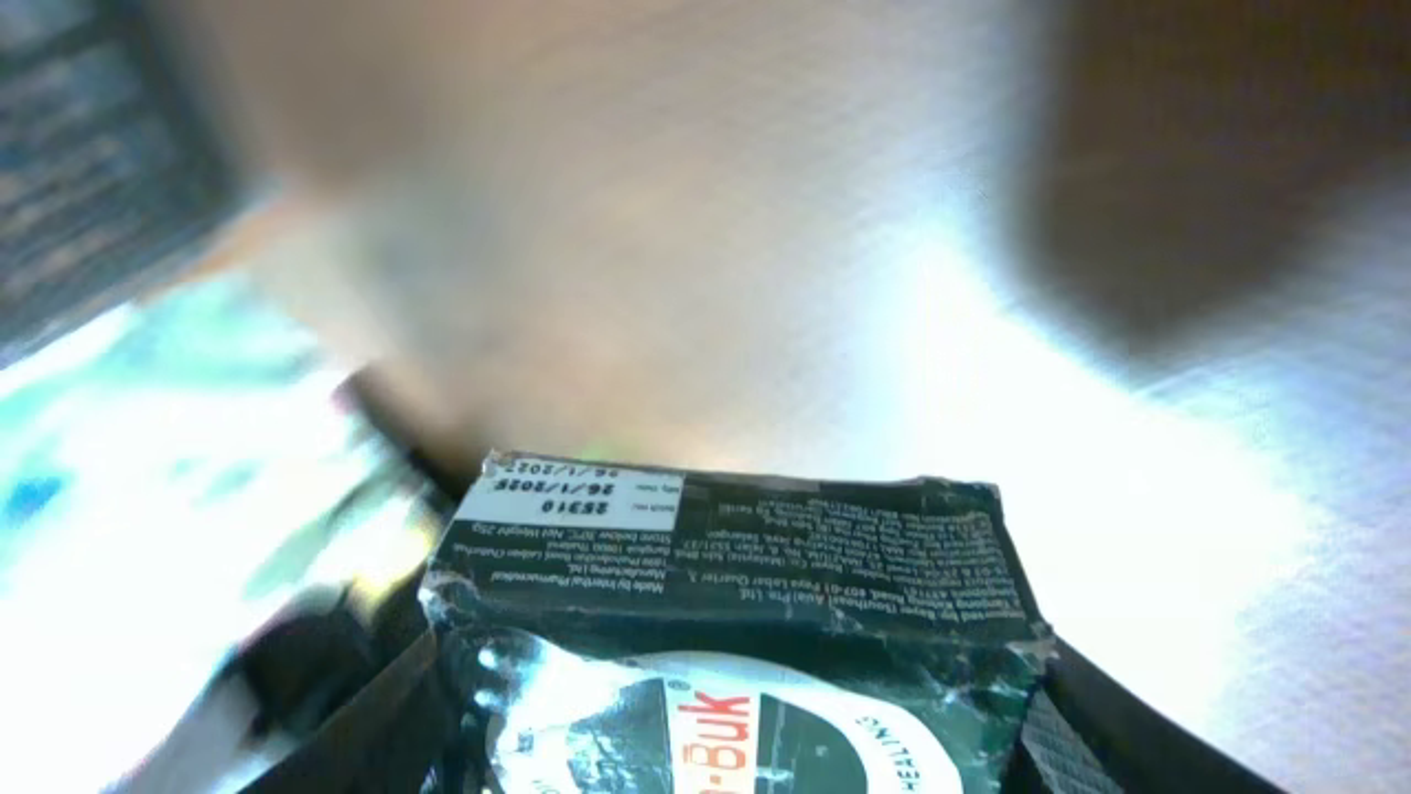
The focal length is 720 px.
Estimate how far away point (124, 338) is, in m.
0.761
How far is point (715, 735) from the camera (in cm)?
7.0
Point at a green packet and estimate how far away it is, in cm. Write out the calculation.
Pixel: (728, 631)
Edges: (433, 623), (1046, 623)
Size in the image = 1046 - 433 = 613 px
Actual size ~ 5.7 cm
Distance from the camera = focal length * actual size / size in the image = 720 * 5.7 / 613 = 6.7 cm
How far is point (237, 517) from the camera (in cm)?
95.3
